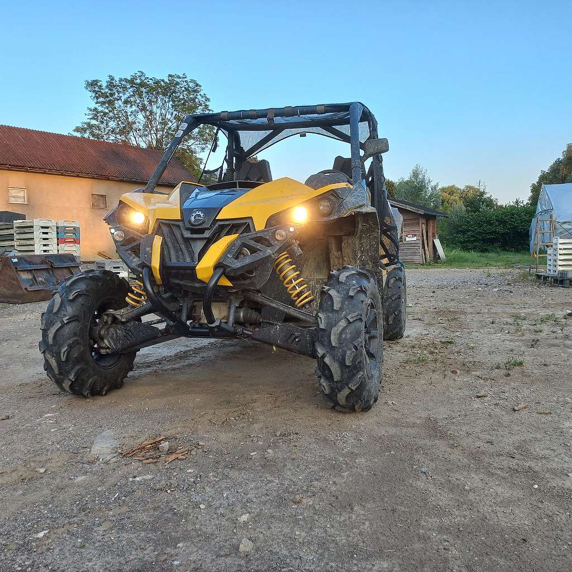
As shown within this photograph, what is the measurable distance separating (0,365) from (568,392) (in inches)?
217

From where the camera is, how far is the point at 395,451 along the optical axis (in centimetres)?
298

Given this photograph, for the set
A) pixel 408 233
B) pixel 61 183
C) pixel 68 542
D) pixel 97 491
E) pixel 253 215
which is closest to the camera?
pixel 68 542

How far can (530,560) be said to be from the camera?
195 cm

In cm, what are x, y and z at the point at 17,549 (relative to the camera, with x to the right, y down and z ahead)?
(-109, 107, 206)

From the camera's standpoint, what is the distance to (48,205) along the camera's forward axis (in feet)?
71.7

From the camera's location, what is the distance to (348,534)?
84.5 inches

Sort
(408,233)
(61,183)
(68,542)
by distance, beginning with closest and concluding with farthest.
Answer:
(68,542) < (61,183) < (408,233)

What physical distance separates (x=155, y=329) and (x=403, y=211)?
86.4ft

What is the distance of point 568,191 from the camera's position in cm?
1978

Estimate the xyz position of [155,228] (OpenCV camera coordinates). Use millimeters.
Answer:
(-929, -408, 3627)

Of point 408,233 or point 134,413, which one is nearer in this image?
point 134,413

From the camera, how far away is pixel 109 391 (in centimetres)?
419

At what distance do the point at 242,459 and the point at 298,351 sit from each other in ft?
3.02

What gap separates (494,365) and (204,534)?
12.1 feet

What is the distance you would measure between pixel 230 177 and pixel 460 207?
37.1 m

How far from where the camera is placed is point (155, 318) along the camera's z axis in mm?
8844

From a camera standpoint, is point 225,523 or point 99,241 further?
point 99,241

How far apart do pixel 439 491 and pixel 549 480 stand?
60 centimetres

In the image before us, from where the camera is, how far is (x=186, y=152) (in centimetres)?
3319

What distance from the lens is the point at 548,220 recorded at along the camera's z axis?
18.2 metres

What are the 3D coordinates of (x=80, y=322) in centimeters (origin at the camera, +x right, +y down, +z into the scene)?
(-151, 27, 375)

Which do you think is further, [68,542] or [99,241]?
[99,241]
